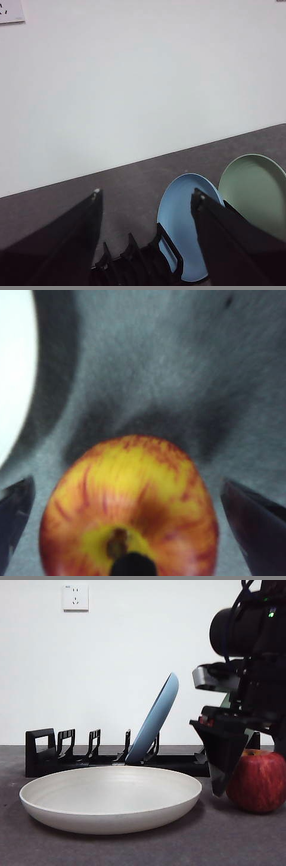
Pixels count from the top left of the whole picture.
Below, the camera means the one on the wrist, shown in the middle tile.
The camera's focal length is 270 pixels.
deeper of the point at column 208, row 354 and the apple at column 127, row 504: the point at column 208, row 354
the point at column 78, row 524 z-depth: 0.091 m
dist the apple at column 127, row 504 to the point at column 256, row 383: 0.102 m
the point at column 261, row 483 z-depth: 0.156 m
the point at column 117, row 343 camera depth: 0.143 m
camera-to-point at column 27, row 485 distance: 0.117 m
